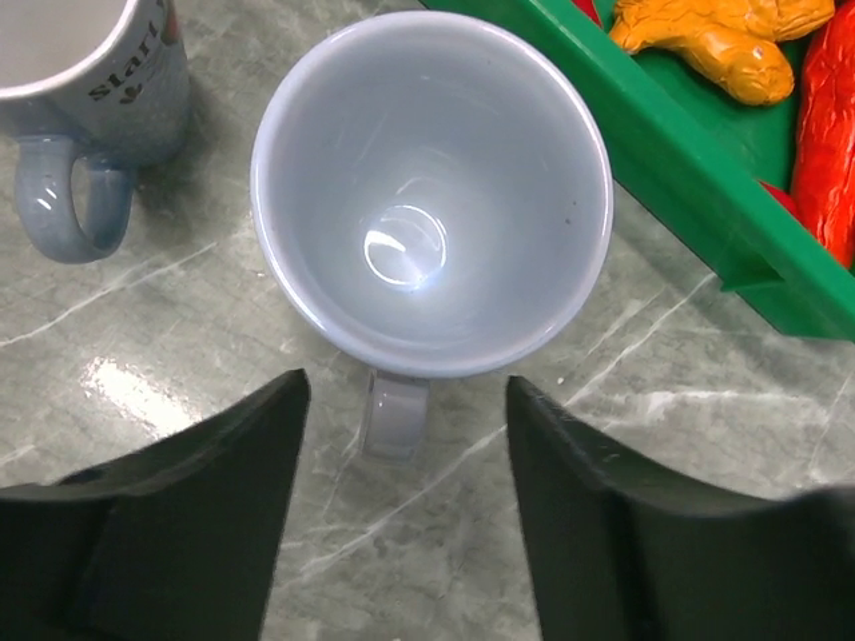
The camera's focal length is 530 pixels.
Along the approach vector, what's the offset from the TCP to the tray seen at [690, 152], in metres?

0.073 m

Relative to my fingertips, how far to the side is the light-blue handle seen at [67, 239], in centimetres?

left 8.9 cm

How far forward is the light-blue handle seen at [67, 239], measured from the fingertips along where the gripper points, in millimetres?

21 mm

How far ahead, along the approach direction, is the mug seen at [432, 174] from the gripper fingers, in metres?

0.068 m

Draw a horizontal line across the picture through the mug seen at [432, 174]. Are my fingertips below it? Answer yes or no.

yes

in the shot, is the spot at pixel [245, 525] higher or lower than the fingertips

lower

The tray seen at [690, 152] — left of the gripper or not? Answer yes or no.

no

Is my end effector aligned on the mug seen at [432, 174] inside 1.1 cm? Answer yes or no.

no

